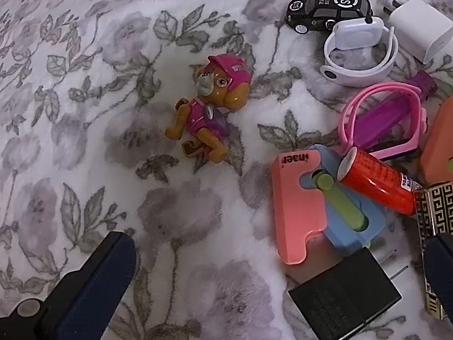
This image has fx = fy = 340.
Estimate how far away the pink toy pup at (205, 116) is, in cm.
24.6
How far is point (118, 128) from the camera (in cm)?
27.1
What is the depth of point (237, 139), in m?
0.249
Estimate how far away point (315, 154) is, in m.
0.215
